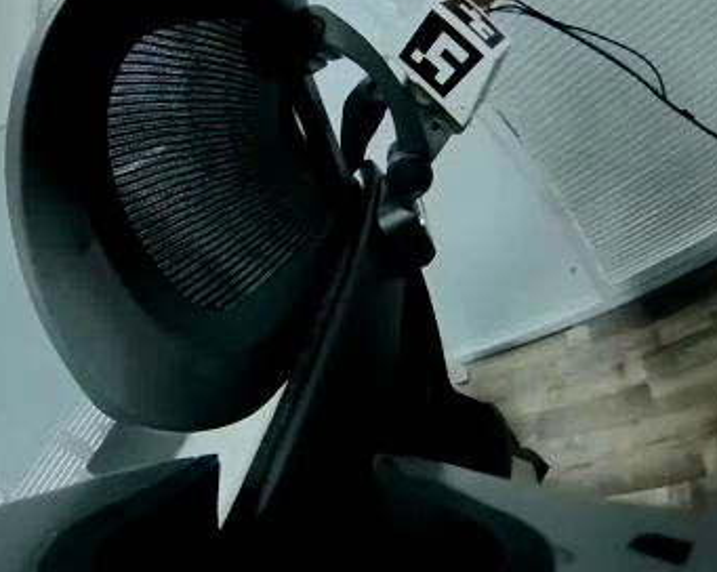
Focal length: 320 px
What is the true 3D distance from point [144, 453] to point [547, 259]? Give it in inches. ~59.6 in
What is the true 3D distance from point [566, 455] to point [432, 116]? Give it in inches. ~39.8 in
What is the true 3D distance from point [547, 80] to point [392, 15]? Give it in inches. ~16.2 in
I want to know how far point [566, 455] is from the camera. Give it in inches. ~32.4 in
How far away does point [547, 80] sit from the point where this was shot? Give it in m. ~0.688 m
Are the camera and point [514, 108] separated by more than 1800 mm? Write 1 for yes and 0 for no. 0
